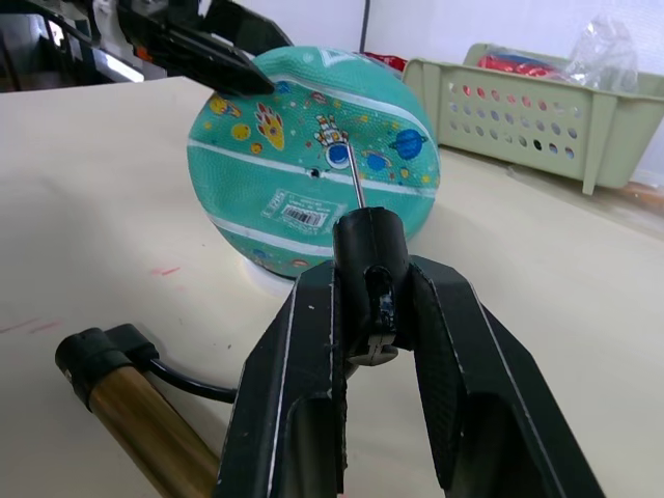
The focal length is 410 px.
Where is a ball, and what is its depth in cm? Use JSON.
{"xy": [311, 166], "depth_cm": 26.9}
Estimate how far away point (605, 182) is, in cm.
45.5
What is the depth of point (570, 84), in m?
0.429
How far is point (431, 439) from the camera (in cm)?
7.3
